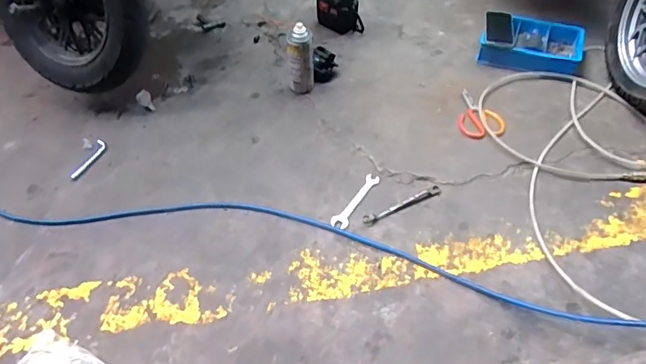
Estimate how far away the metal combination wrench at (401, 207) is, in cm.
102.6
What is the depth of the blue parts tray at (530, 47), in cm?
129.2
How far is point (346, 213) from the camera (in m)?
1.03
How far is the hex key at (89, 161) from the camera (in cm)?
111.5
